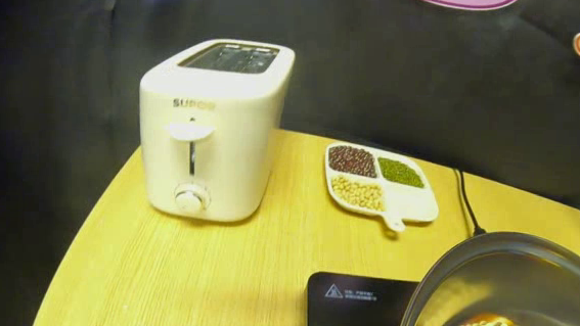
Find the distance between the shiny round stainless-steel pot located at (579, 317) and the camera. 5.8 in
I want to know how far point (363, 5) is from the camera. 15.5 in
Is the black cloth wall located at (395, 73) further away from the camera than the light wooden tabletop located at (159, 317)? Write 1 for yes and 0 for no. 1
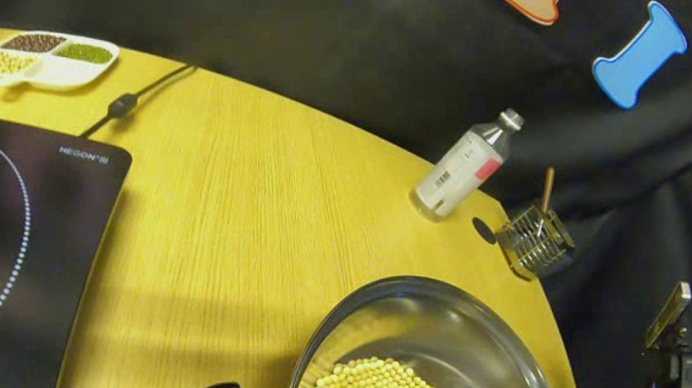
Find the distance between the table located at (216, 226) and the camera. 11.3 in
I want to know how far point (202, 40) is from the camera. 18.1 in
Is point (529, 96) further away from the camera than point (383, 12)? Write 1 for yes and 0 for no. 1
